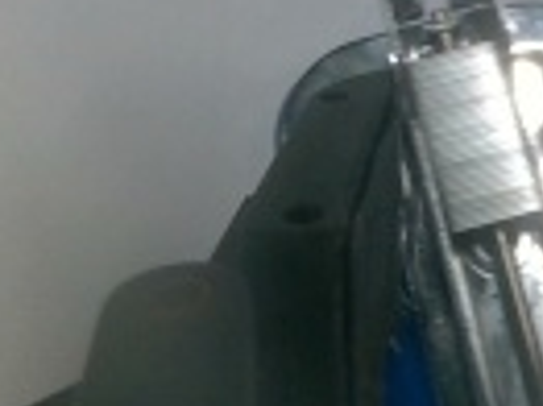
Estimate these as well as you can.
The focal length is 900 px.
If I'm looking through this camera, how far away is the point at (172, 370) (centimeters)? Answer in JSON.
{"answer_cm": 6.6}
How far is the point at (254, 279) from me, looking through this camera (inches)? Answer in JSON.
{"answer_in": 3.0}
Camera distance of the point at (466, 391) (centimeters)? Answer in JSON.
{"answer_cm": 11.1}
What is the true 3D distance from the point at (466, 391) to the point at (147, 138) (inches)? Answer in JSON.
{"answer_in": 3.0}
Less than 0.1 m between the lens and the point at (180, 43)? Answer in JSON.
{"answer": false}
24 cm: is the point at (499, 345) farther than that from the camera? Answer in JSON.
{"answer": false}
